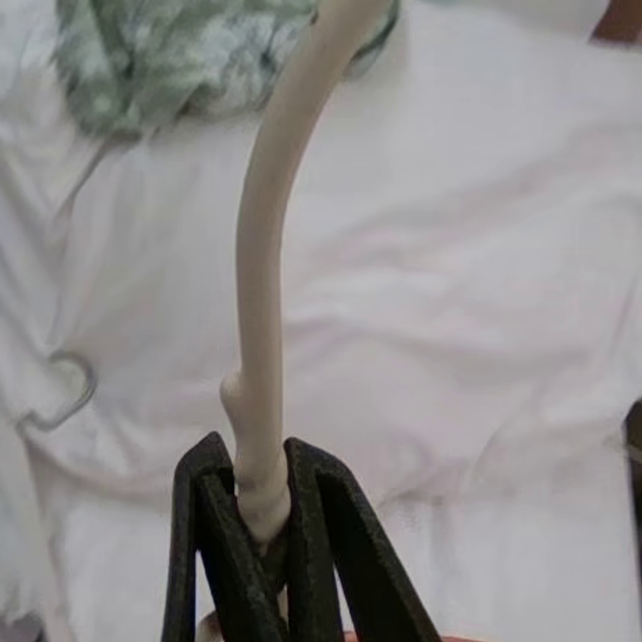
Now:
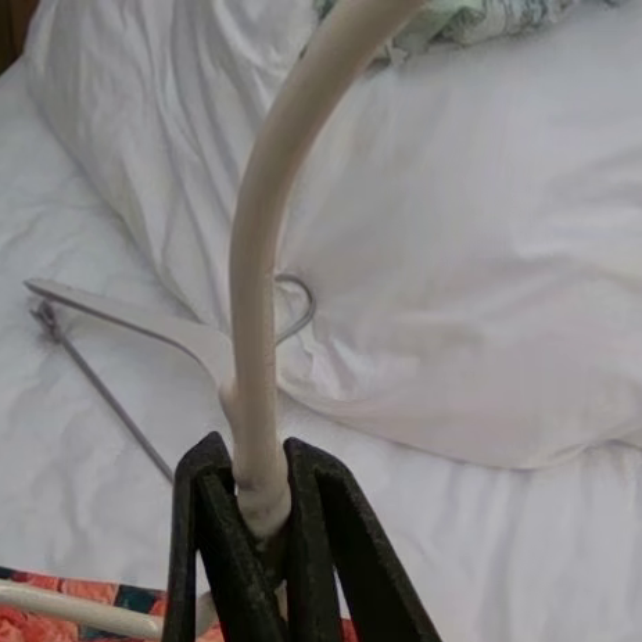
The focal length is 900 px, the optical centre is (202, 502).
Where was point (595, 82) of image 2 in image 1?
[342, 151]
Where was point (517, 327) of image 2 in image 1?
[295, 391]
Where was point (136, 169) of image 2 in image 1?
out of view
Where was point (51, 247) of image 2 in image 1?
out of view
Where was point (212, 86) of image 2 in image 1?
out of view
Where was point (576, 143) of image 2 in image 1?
[330, 210]
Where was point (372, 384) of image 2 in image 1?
[160, 458]
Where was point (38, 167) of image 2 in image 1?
out of view
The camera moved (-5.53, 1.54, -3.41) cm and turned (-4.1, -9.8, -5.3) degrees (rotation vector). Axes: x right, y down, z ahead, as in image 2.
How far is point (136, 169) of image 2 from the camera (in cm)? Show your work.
Same point in image 1: out of view, so can't triangulate
Depth ~ 101.7 cm
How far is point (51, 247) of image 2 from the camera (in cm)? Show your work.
Same point in image 1: out of view, so can't triangulate
Depth ~ 107.4 cm
